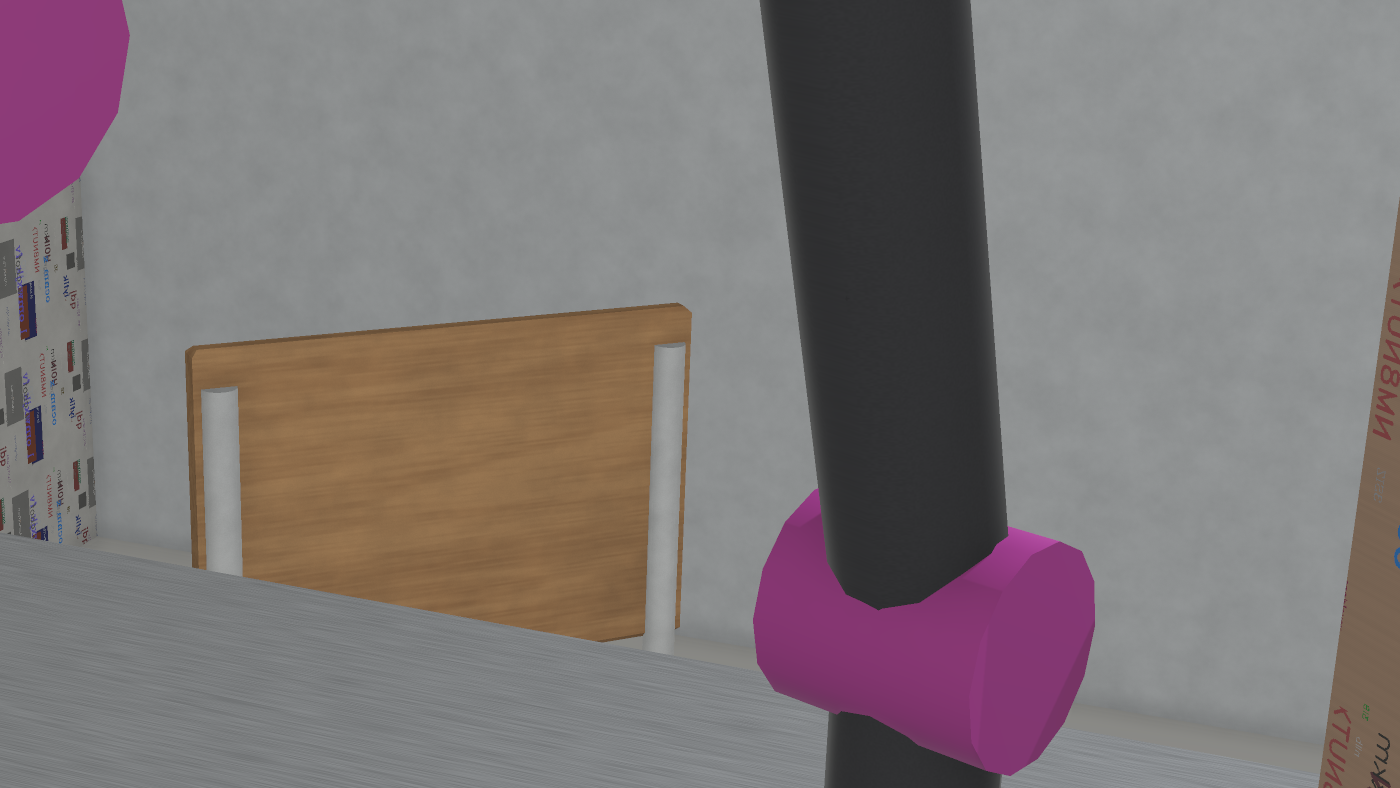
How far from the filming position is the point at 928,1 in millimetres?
450

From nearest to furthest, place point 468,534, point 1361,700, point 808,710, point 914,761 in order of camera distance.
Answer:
point 914,761, point 1361,700, point 808,710, point 468,534

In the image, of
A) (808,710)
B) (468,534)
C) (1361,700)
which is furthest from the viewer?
(468,534)

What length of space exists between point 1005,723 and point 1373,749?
6.09 inches

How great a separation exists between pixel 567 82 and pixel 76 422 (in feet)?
3.373

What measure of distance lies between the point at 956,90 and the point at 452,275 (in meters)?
2.764

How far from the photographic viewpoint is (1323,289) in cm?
279.0

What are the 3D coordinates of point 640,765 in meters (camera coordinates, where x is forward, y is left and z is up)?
(0.786, 0.022, -0.138)

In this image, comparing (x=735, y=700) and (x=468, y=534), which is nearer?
(x=735, y=700)

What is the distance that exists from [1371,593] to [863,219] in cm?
23.5

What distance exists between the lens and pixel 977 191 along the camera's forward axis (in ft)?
1.578

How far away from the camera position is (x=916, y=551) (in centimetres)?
51.2

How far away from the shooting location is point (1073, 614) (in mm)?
542

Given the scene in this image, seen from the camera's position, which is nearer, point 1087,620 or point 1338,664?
point 1087,620

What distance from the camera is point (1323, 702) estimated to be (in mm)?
2941

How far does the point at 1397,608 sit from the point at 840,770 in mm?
175

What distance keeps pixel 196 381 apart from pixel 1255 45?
5.370 feet

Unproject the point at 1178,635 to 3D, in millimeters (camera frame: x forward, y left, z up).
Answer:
(2982, -672, -339)

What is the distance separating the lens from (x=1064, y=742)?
818 mm

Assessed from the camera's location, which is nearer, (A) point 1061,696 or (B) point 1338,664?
(A) point 1061,696

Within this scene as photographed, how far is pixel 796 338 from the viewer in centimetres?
304.3

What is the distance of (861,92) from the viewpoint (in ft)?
1.495

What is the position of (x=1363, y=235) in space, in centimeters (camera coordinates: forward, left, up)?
(275.6, -86.2, 20.6)
